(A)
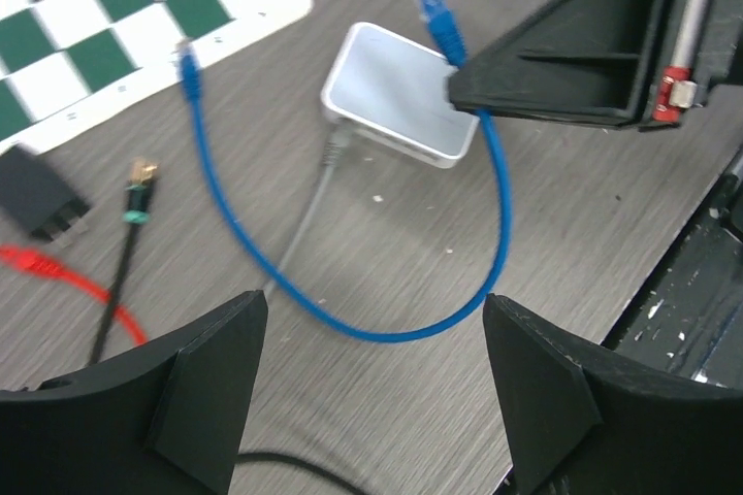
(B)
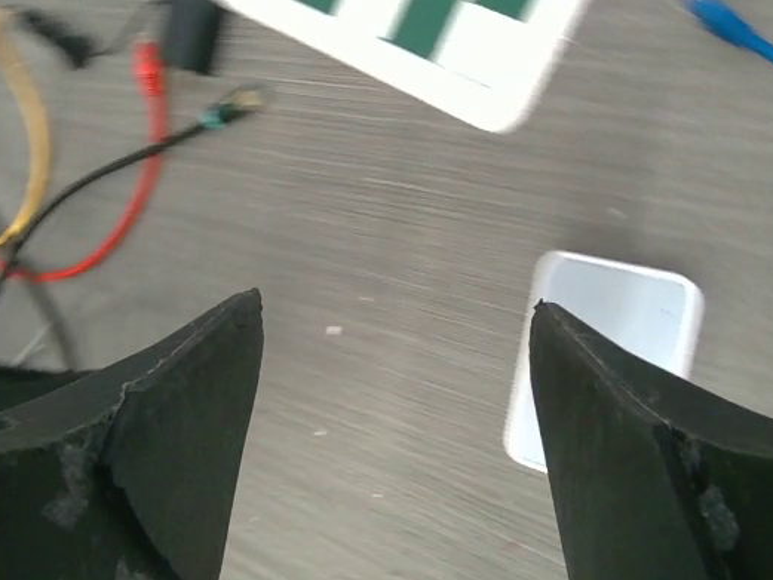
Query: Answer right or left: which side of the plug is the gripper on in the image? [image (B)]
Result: right
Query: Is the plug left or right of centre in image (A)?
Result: left
